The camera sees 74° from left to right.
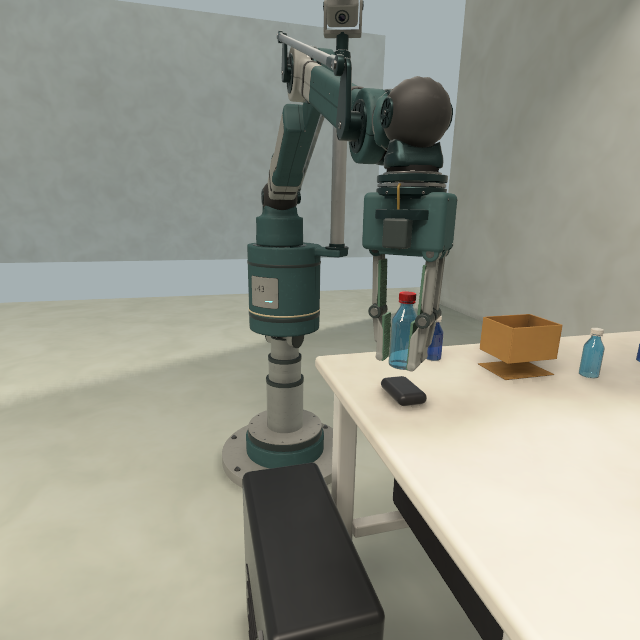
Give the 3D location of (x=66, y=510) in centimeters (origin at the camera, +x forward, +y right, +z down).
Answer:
(156.3, -93.5, 70.3)

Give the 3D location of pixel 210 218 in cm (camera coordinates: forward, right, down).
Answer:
(845.4, -218.5, -202.5)

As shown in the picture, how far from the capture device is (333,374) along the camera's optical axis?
0.94m

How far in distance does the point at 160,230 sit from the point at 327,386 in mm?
6777

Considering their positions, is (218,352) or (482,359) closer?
(482,359)

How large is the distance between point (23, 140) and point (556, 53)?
26.621 feet

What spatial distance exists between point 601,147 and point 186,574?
136.16 inches

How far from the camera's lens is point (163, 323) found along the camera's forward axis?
157.96 inches

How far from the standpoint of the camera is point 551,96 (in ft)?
10.81

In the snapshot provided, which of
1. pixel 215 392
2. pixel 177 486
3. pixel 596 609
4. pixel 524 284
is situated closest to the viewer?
pixel 596 609

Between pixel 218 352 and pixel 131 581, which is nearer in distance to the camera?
pixel 131 581

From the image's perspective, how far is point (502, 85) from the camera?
12.496 ft

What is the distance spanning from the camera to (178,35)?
7.53m

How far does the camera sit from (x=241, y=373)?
2857 millimetres

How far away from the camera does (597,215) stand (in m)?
2.97

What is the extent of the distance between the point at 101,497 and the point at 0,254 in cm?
800.7

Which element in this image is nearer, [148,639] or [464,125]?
[148,639]

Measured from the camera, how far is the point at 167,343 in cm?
344.2

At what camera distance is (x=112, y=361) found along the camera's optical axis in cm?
303.3

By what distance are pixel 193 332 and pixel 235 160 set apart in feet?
18.42

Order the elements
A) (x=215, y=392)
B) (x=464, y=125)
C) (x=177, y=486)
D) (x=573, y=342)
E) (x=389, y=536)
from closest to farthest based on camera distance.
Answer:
(x=573, y=342)
(x=389, y=536)
(x=177, y=486)
(x=215, y=392)
(x=464, y=125)

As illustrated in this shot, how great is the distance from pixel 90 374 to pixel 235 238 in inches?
245.15

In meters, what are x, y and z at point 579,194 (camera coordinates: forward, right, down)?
(3.100, 1.899, -0.918)
